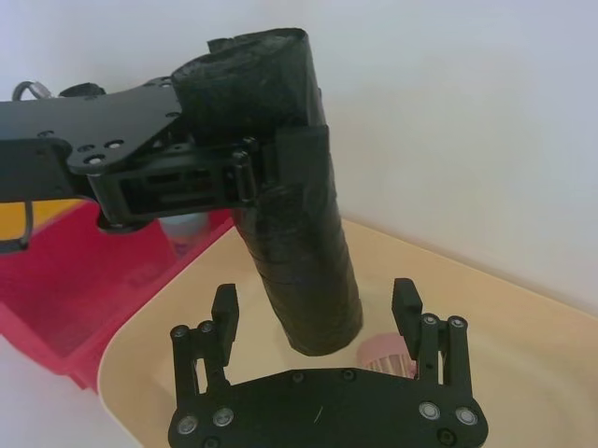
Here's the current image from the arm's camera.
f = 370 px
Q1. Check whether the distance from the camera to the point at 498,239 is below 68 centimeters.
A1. yes

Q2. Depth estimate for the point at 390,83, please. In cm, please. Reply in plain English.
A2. 27.6 centimeters or so.

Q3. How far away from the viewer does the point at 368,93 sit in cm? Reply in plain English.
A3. 29.3 centimeters, roughly.

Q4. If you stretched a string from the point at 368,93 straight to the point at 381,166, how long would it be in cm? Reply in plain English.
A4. Looks like 6.8 centimeters.

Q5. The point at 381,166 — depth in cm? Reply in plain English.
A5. Depth: 33.1 centimeters.

